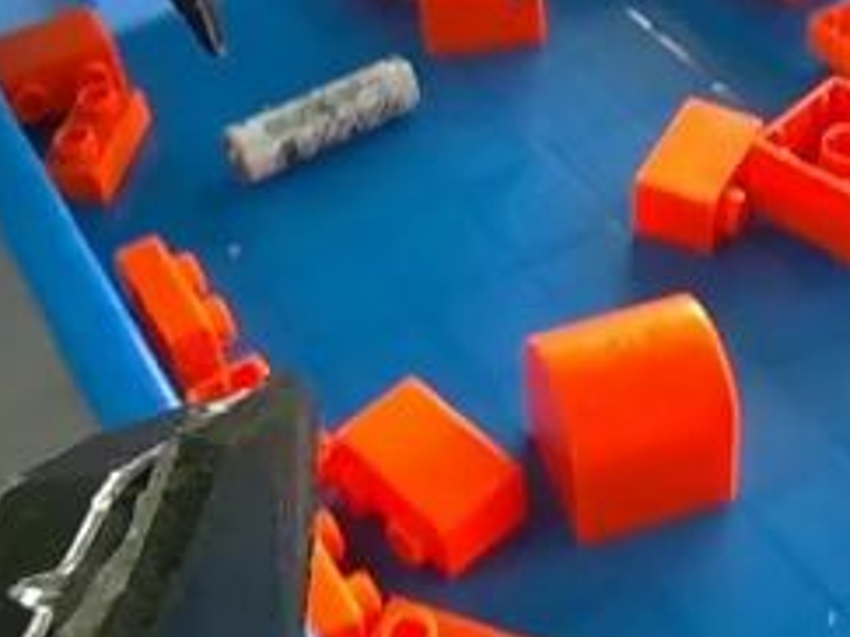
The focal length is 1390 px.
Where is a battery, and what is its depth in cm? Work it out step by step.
Location: (316, 120)
Edge pixels: (233, 159), (415, 78)
Size in the image = √((415 - 233)² + (159 - 78)²) = 199 px
Real size ≈ 4.6 cm
Distance from the camera = focal length × real size / size in the image = 1390 × 4.6 / 199 = 32.1 cm
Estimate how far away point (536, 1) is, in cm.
33.9
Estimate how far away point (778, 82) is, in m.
0.334
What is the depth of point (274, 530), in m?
0.087
